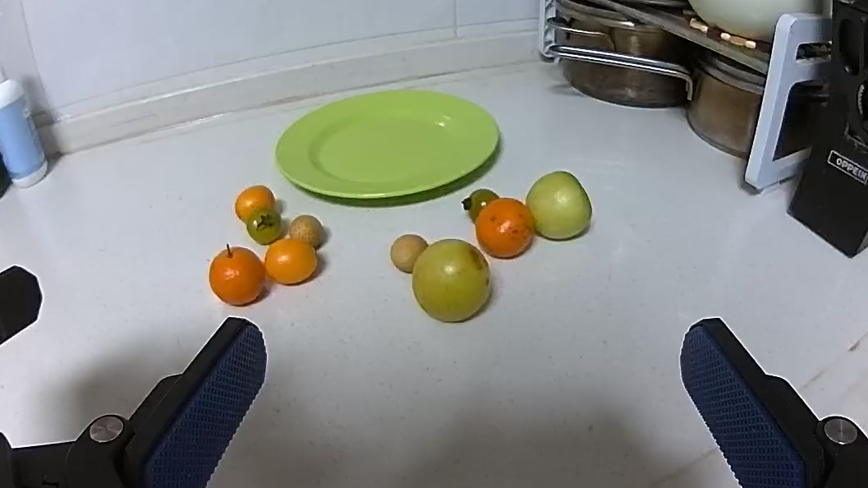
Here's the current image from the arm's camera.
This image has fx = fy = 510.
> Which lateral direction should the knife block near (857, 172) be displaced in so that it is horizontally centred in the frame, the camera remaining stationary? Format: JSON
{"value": "left"}
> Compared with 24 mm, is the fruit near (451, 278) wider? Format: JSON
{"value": true}
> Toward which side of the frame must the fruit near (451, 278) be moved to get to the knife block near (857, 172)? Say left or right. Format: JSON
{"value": "right"}
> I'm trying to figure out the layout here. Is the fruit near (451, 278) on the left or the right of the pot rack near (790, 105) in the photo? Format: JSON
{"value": "left"}
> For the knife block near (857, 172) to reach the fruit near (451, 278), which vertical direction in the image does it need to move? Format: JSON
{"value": "down"}
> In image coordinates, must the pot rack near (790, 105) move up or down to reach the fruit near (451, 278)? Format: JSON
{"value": "down"}
